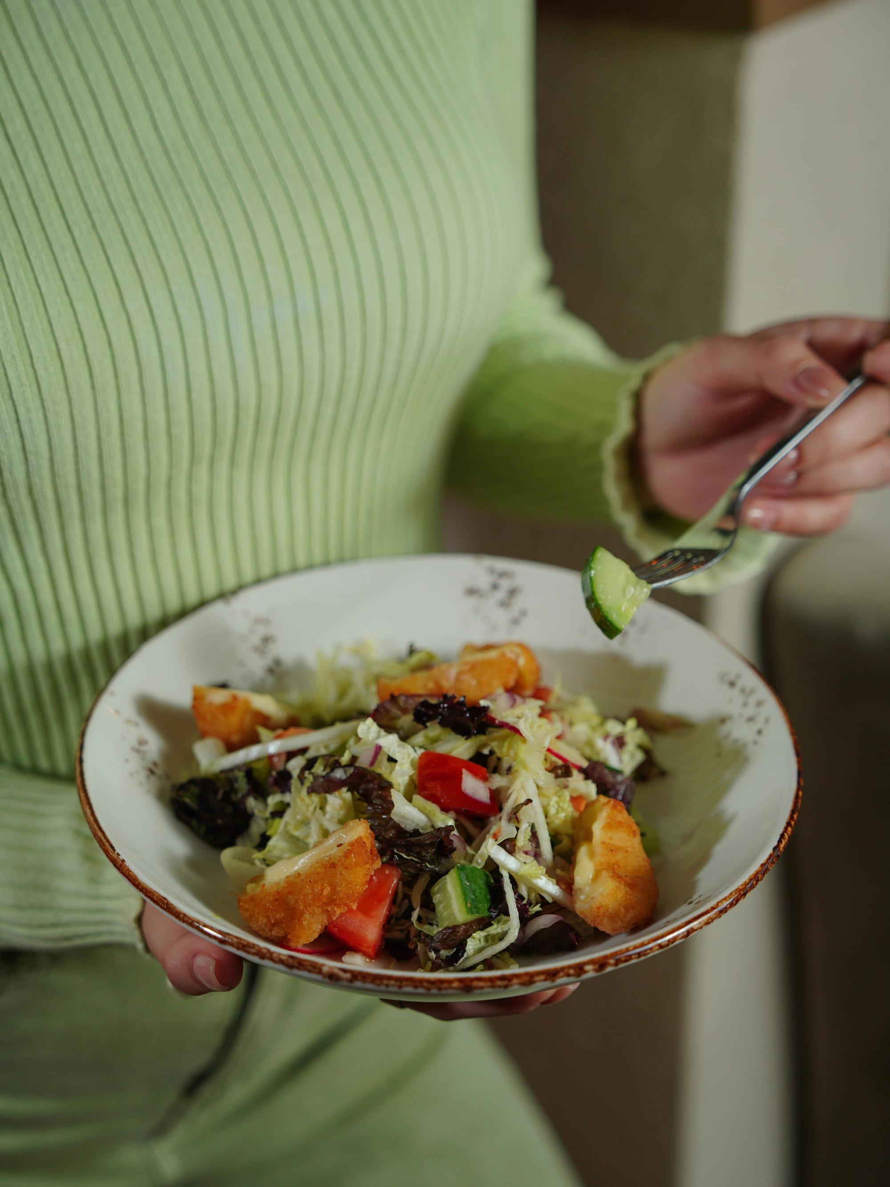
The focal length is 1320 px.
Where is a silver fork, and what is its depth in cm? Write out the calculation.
Pixel: (731, 504)
Edge pixels: (653, 586), (859, 375)
Size in pixels = sqrt((859 - 653)^2 + (586 - 375)^2) = 295 px
Actual size: about 11.3 cm
Depth = focal length * actual size / size in pixels = 1320 * 11.3 / 295 = 50.6 cm
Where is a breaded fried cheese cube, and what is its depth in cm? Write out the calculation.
Pixel: (470, 674)
Edge pixels: (378, 690), (536, 664)
Size in pixels = sqrt((536 - 378)^2 + (690 - 664)^2) = 160 px
Actual size: about 5.8 cm
Depth = focal length * actual size / size in pixels = 1320 * 5.8 / 160 = 47.9 cm
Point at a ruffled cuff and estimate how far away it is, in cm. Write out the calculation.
Pixel: (657, 521)
Edge pixels: (616, 403), (721, 585)
Size in pixels = sqrt((721 - 616)^2 + (585 - 403)^2) = 210 px
Actual size: about 9.0 cm
Depth = focal length * actual size / size in pixels = 1320 * 9.0 / 210 = 56.6 cm
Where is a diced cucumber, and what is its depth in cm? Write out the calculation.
Pixel: (611, 591)
Edge pixels: (600, 547), (621, 632)
Size in pixels = sqrt((621 - 600)^2 + (632 - 547)^2) = 88 px
Actual size: about 2.9 cm
Depth = focal length * actual size / size in pixels = 1320 * 2.9 / 88 = 43.5 cm
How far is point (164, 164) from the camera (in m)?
0.486
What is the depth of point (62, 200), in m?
0.465
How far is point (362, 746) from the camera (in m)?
0.450
